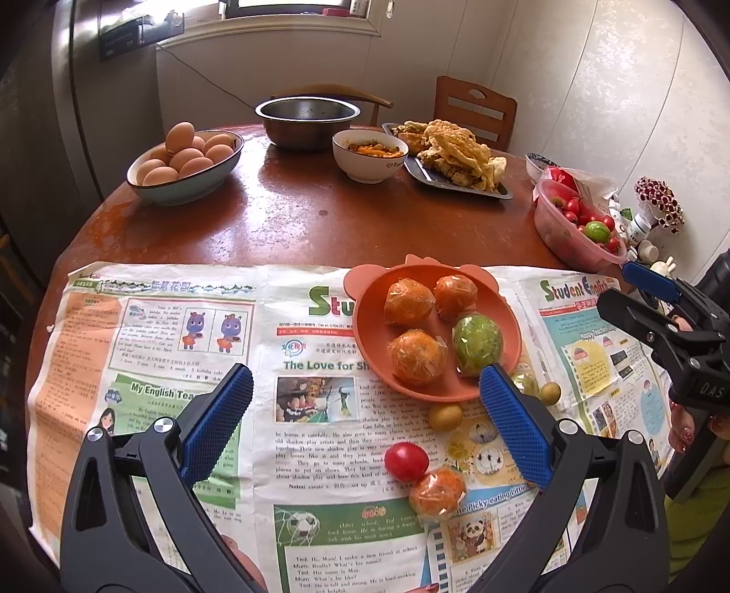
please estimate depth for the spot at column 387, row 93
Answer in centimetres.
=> Approximately 103.1 centimetres.
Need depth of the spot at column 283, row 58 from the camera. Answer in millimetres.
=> Approximately 796 millimetres.
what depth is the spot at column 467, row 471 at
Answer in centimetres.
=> Approximately 17.7 centimetres.
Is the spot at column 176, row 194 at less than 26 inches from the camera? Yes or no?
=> Yes.
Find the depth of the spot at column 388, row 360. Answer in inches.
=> Approximately 8.6 inches.
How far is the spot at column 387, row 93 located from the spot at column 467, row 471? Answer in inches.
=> Approximately 52.6 inches.
